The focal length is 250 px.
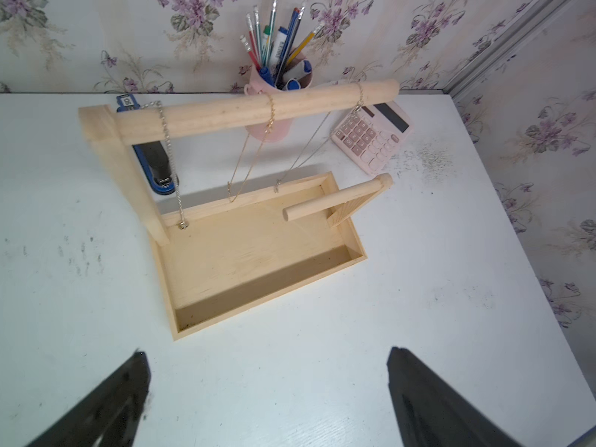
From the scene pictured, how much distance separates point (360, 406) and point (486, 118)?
0.70 metres

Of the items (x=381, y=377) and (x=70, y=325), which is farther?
(x=381, y=377)

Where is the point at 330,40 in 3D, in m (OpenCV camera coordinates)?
(0.057, -0.318, 0.471)

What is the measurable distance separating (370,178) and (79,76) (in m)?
0.53

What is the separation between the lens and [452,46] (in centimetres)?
59.0

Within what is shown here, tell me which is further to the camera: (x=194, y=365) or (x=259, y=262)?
(x=259, y=262)

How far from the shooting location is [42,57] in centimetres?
31.6

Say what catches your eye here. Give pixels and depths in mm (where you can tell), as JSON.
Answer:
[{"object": "silver chain", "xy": [171, 166]}, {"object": "thin chain", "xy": [315, 133]}, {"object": "gold chain", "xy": [260, 150]}, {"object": "table", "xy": [35, 271], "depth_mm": 282}, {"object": "stand", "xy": [249, 251], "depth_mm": 384}]

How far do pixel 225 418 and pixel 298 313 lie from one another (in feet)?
0.52

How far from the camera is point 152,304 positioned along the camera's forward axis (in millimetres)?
319

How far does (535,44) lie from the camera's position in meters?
0.58

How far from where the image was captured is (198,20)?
355 millimetres

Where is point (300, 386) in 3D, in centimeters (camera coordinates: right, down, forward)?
(0.1, 21.5, 35.8)

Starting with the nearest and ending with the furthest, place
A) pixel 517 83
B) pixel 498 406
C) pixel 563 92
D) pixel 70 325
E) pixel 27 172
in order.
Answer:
pixel 70 325
pixel 27 172
pixel 498 406
pixel 563 92
pixel 517 83

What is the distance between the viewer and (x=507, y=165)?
663 millimetres

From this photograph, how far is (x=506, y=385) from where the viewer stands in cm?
48.1

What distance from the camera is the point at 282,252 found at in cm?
40.3

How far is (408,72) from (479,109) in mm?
221
